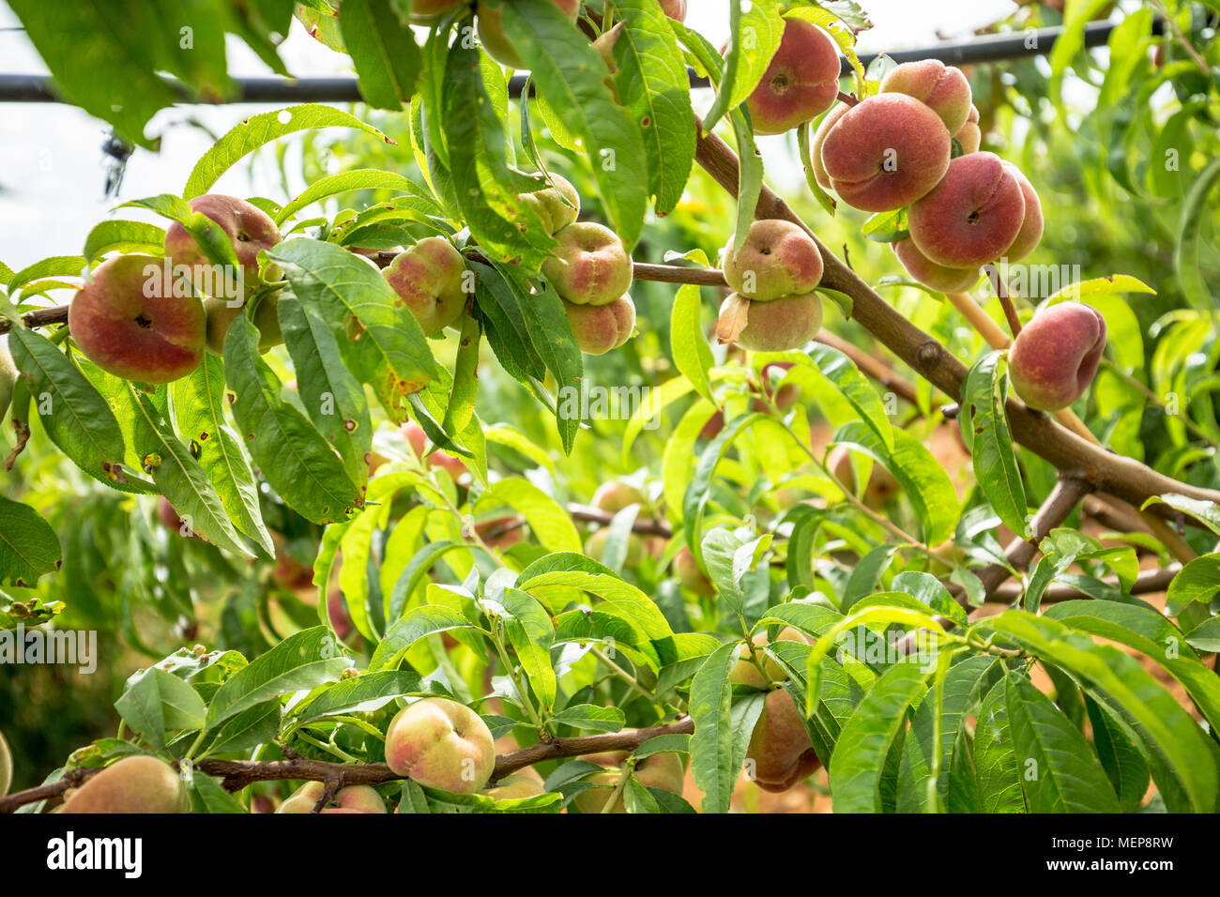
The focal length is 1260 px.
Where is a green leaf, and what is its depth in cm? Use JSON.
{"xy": [486, 167], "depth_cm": 54.5}
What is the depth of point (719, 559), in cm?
69.4
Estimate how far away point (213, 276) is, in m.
0.566
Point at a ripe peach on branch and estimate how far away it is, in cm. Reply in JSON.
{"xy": [796, 80], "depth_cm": 62.7}
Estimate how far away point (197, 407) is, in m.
0.630
